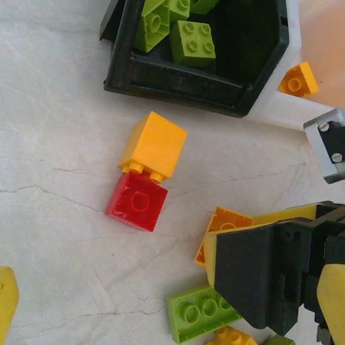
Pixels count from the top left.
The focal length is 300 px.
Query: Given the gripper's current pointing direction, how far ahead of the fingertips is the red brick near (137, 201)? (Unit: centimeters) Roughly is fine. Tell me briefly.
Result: Close to 11 cm.
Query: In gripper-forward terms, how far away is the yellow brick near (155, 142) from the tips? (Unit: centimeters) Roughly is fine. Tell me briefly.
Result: 13 cm along the approach axis.
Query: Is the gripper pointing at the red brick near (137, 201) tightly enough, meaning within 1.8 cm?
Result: Nope
